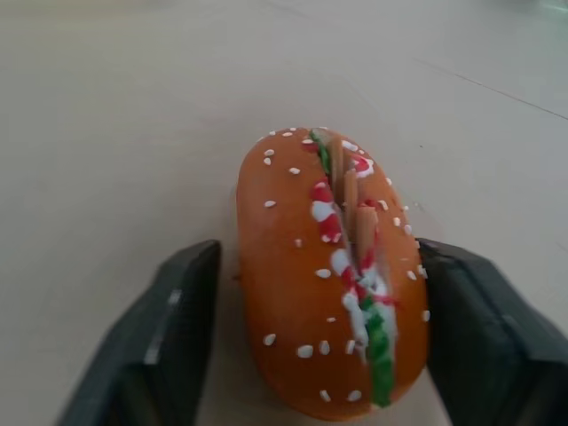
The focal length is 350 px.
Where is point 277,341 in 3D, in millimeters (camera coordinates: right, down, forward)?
(0, 26, 71)

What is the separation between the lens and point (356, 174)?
8.6 centimetres

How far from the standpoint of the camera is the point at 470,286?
0.069m

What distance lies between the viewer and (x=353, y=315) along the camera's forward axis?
0.067 m

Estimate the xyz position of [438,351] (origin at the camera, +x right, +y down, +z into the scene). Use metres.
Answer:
(0.036, 0.031, 0.079)

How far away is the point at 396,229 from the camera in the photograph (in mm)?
81

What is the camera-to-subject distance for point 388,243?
0.254 feet

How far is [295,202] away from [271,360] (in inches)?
1.37

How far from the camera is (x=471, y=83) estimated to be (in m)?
0.212

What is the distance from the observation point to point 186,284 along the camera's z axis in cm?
7.4

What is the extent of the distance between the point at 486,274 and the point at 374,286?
0.023m

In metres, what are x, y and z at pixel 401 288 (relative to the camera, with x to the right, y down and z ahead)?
(0.026, 0.016, 0.073)

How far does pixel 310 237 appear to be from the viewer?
0.246 ft

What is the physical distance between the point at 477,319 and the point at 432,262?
0.019m

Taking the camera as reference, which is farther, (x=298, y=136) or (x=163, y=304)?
(x=298, y=136)

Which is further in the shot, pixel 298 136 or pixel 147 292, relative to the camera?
pixel 298 136

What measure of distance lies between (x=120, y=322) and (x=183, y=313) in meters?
0.012

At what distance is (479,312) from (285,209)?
0.044 metres

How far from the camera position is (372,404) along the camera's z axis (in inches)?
2.71
